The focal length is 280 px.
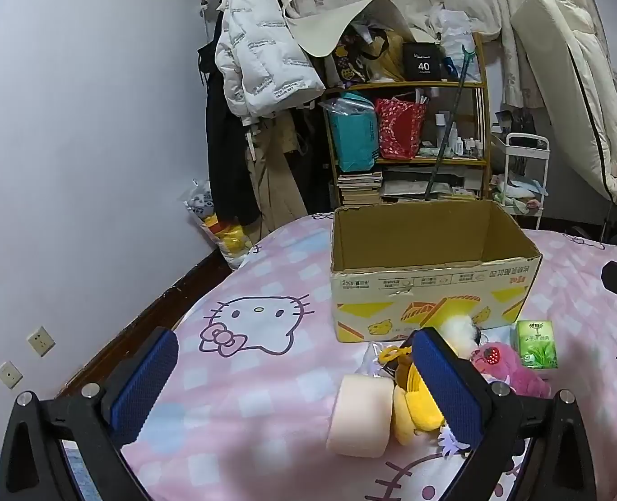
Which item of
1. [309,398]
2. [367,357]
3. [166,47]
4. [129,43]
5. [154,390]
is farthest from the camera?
[166,47]

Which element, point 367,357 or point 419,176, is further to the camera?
point 419,176

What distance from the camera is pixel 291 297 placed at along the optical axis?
0.417m

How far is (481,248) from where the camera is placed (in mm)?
377

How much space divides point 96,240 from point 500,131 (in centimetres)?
163.6

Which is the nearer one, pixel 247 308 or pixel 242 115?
pixel 247 308

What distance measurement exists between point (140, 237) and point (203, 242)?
354mm

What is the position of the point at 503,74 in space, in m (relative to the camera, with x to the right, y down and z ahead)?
(0.930, -0.818, 0.861)

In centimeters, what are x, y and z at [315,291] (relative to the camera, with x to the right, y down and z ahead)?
(1.0, 6.2, 41.8)

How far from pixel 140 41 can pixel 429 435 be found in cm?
146.8

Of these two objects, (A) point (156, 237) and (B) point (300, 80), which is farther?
(A) point (156, 237)

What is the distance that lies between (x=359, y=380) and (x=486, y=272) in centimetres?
16.4

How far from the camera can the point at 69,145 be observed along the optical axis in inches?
25.75

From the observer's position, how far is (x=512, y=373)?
0.198 metres

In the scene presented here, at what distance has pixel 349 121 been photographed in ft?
3.216

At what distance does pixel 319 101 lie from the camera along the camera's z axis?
102.7 cm

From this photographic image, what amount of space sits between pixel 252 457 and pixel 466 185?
1.242 metres

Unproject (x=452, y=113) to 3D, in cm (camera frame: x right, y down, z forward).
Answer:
(54.8, -51.3, 85.7)

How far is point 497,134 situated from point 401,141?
0.432 m

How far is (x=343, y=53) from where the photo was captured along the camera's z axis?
884 millimetres

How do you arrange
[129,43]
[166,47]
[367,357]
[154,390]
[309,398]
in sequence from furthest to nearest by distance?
[166,47] > [129,43] > [367,357] > [309,398] > [154,390]

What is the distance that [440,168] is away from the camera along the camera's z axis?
107.5 centimetres

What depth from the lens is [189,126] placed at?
3.619ft
